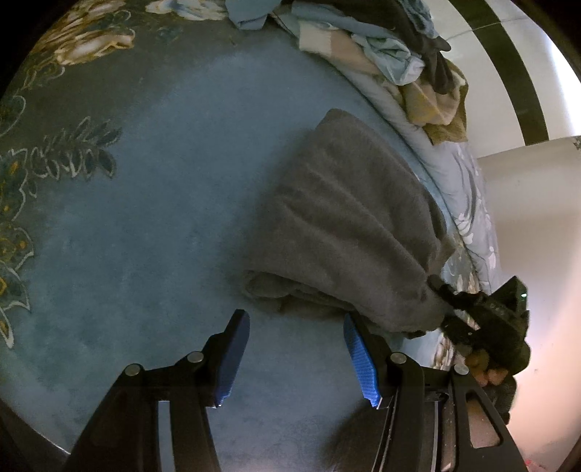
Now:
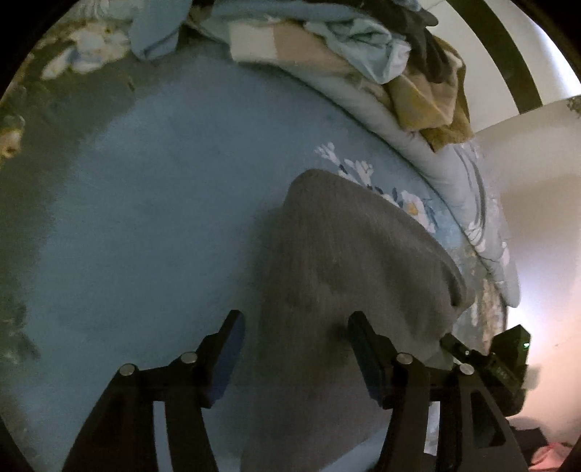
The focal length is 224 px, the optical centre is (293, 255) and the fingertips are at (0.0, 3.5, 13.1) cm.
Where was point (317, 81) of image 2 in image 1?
[351, 75]
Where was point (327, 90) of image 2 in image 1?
[357, 83]
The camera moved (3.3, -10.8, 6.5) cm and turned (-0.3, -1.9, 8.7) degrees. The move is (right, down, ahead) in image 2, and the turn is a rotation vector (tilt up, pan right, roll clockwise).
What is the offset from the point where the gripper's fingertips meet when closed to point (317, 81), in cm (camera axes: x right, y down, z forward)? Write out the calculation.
In image 1: (351, 75)
Lens distortion: too large to triangulate
Depth: about 21.5 cm
Right of the camera: about 2.9 cm
Down from the camera: about -21.5 cm
From the fingertips = (right, down, depth) - fingertips = (2.9, -21.5, 21.5) - (0.0, 3.5, 13.1) = (2.9, -25.0, 8.4) cm
Would the fingertips close on that exact spot? no
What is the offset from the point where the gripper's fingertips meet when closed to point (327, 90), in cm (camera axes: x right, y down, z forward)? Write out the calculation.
In image 1: (357, 83)
Lens distortion: too large to triangulate
Depth: about 22.5 cm
Right of the camera: about 4.3 cm
Down from the camera: about -20.9 cm
From the fingertips = (right, down, depth) - fingertips = (4.3, -20.9, 22.5) - (0.0, 3.5, 13.1) = (4.3, -24.4, 9.4) cm
Would the fingertips close on that exact spot? no
